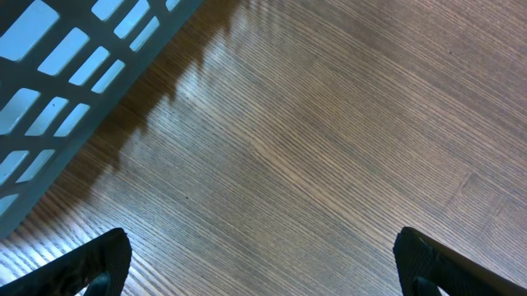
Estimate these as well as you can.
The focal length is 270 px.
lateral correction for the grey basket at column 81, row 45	left
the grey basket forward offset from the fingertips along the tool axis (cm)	8.0
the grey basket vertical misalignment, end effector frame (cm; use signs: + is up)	6.0
